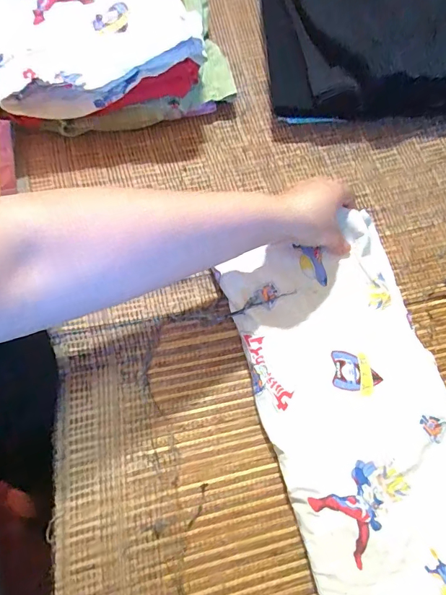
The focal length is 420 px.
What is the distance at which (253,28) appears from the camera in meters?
0.561

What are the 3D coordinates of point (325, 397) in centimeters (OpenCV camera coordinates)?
(9.8, 9.5, 39.1)

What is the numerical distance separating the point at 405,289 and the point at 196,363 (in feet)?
0.764

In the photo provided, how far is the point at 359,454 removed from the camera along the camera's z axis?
373 mm

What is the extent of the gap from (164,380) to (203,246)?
0.147 m

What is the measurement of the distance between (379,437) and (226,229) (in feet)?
0.775

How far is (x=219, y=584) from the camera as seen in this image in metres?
0.341

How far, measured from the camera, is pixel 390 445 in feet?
1.222

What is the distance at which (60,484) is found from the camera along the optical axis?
35.0 cm

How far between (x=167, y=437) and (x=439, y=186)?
404 mm

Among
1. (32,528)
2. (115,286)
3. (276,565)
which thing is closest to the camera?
(115,286)

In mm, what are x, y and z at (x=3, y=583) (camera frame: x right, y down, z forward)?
(-325, 424, 621)

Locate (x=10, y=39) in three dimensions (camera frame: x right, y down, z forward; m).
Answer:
(-0.211, -0.256, 0.425)

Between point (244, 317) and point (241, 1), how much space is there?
18.13 inches

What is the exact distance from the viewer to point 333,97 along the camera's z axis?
1.522ft

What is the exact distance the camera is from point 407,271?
442 mm

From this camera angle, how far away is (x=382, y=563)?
1.114ft

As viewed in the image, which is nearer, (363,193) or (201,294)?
(201,294)

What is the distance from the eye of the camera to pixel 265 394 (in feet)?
1.255

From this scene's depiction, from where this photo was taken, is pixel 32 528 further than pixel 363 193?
Yes

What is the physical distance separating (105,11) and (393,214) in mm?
369

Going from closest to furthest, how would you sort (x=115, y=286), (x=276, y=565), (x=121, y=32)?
1. (x=115, y=286)
2. (x=276, y=565)
3. (x=121, y=32)

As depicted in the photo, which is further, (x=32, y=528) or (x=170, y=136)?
(x=32, y=528)
